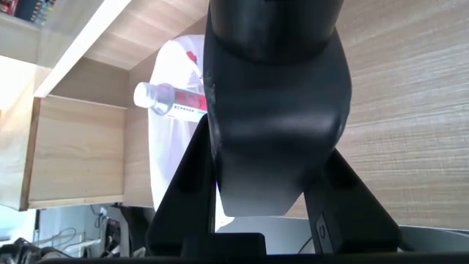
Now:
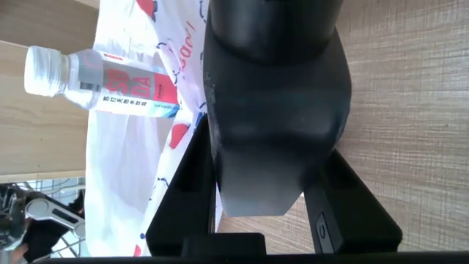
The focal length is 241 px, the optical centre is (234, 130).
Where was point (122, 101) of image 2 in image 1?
[182, 109]
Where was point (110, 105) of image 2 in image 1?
[176, 111]
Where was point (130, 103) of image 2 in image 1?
[186, 110]
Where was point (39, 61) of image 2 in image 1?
[146, 89]
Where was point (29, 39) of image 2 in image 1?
[82, 95]
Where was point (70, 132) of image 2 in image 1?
[109, 163]
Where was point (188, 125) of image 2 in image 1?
hidden
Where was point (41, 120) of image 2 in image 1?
[88, 155]
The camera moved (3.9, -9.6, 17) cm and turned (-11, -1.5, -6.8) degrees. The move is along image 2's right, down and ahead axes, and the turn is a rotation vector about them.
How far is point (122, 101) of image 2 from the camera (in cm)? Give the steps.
Match in image 1: (182, 109)
Lens distortion: small
Corrected for the turn = (182, 109) rotated by (11, 1.5, 6.8) degrees = (192, 55)
Disparity in x = 192 - 122 = 70 px
Pixels from centre = 192 - 234 = -42 px
Depth = (focal length * move right - pixels from centre * move ahead) / disparity = (241 * 3.9 - (-42) * 17) / 70 = (939.9 - (-714)) / 70 = 1653.9 / 70 = 23.6 cm
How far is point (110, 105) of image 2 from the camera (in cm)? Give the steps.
Match in image 1: (176, 111)
Lens distortion: small
Corrected for the turn = (176, 111) rotated by (11, 1.5, 6.8) degrees = (186, 57)
Disparity in x = 186 - 110 = 76 px
Pixels from centre = 186 - 234 = -48 px
Depth = (focal length * move right - pixels from centre * move ahead) / disparity = (241 * 3.9 - (-48) * 17) / 76 = (939.9 - (-816)) / 76 = 1755.9 / 76 = 23.1 cm
